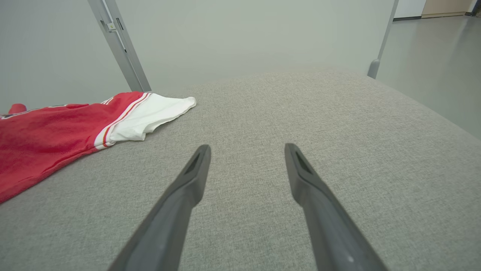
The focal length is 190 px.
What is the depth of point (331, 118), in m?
0.27
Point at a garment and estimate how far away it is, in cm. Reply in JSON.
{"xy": [74, 131], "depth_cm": 26.1}
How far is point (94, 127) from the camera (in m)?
0.28
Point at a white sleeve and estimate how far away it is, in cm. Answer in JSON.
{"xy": [161, 109], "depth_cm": 32.1}
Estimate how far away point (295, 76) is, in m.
0.41
